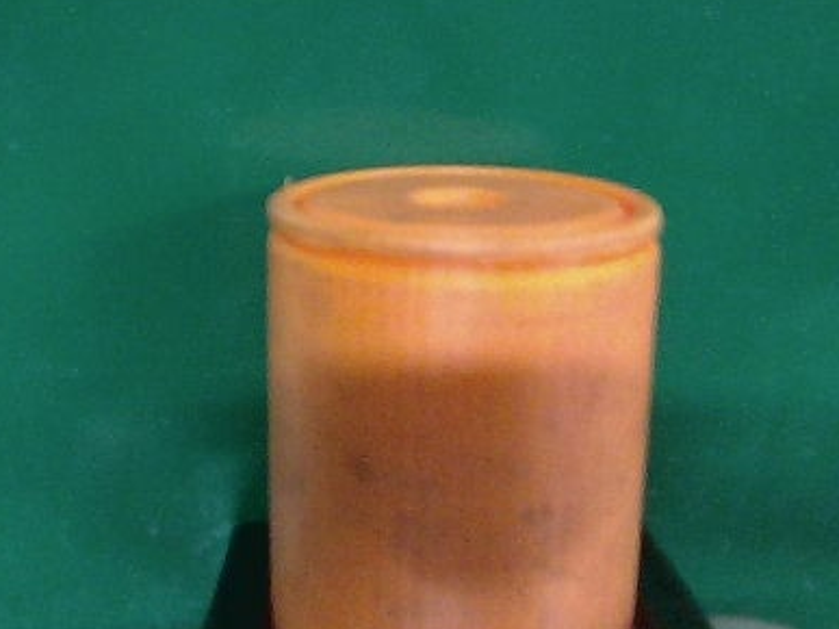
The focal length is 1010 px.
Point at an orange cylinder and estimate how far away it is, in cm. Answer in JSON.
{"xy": [465, 309], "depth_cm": 11.3}
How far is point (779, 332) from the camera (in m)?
0.16
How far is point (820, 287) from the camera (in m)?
0.16
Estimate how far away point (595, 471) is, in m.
0.12
